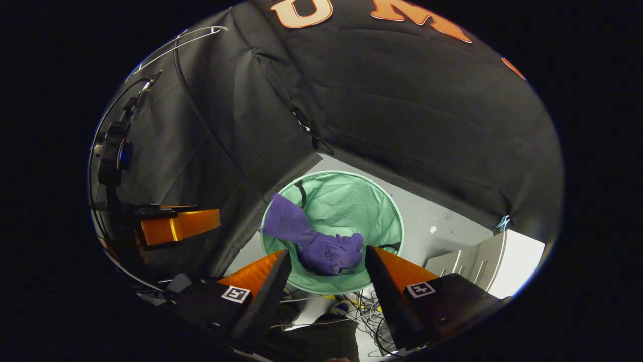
is point <335, 75> more distant from the lens than point <281, 124>
(yes/no)
No
is point <395, 108> more distant from the lens than point <293, 148>
(yes/no)
No
is point <415, 225> more distant from the lens than point <460, 185>
(yes/no)
Yes
Work out how far point <231, 101> is from the camera's viewpoint. [inches] Digits only.
24.4
Any idea how far point <460, 185> is from point <281, 124>? [inches] Digits only.
39.3
How much distance lies between point <415, 225> and point <293, 148>, point to point? [inches] Digits only.
32.8
